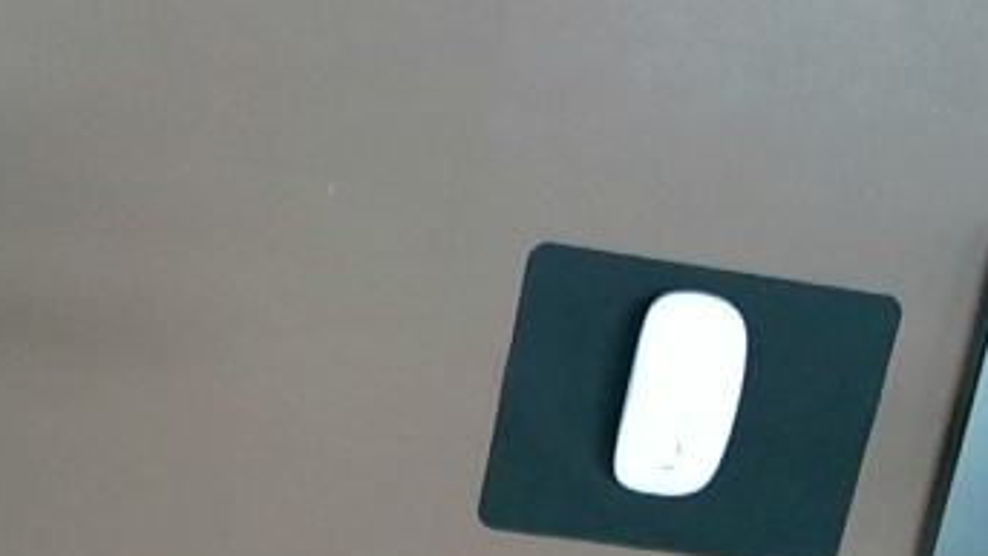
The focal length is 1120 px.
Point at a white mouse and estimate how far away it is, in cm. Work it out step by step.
Location: (692, 335)
Endpoints: (661, 494), (705, 294)
Span in the image = √((705 - 661)² + (494 - 294)²) = 205 px
True span ≈ 11.1 cm
Depth = focal length · true span / span in the image = 1120 · 11.1 / 205 = 60.6 cm
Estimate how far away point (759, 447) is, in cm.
61.0
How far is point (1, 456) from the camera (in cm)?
59.2
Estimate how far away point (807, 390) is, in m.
0.604
